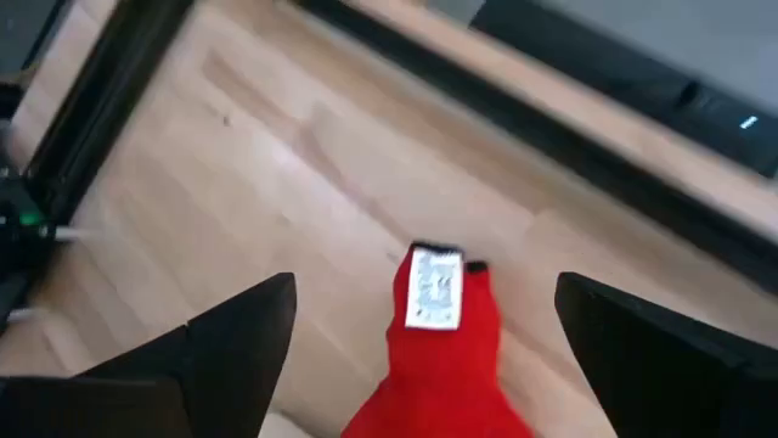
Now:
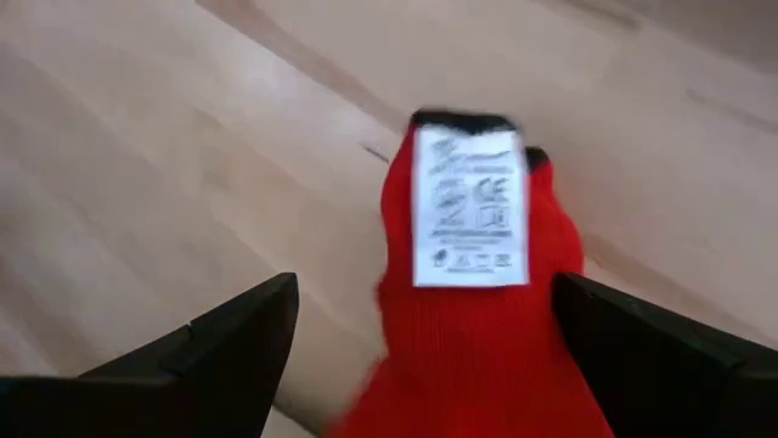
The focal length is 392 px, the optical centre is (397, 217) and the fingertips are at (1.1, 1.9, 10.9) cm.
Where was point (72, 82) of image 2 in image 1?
[189, 181]
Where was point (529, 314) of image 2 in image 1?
[461, 346]
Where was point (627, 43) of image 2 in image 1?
[534, 220]
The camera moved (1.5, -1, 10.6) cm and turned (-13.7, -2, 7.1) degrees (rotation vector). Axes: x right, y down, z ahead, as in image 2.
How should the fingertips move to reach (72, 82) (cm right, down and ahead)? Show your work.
Match in image 1: (189, 181)
Lens distortion: small
Corrected for the turn = (189, 181) rotated by (13.7, 2, -7.1) degrees = (189, 111)
Disparity in x = 189 − 72 = 117 px
Pixels from centre = 189 − 397 = -208 px
Depth = (focal length × move right − pixels from centre × move ahead) / disparity = (392 × 1.5 − (-208) × 10.6) / 117 = (588 − (-2204.8)) / 117 = 2792.8 / 117 = 23.9 cm
Right of the camera ≈ -20.1 cm
Down from the camera ≈ -8.3 cm
Offset = (right, down, depth) − fingertips = (-20.1, -8.3, 23.9) − (1.1, 1.9, 10.9) = (-21.2, -10.2, 13.0) cm
Between the fingers? no
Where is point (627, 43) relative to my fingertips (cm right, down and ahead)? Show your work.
Match in image 1: (534, 220)
Lens distortion: small
Corrected for the turn = (534, 220) rotated by (13.7, 2, -7.1) degrees = (548, 105)
Disparity in x = 548 − 627 = -79 px
Pixels from centre = 548 − 397 = 151 px
Depth = (focal length × move right − pixels from centre × move ahead) / disparity = (392 × 1.5 − 151 × 10.6) / (-79) = (588 − 1600.6) / (-79) = -1012.6 / (-79) = 12.8 cm
Right of the camera = (x − centre x) × depth / focal length = (627 − 397) × 12.8 / 392 = 7.5 cm
Down from the camera = (y − centre y) × depth / focal length = (43 − 217) × 12.8 / 392 = -5.7 cm
Offset = (right, down, depth) − fingertips = (7.5, -5.7, 12.8) − (1.1, 1.9, 10.9) = (6.4, -7.6, 1.9) cm
Between the fingers? no
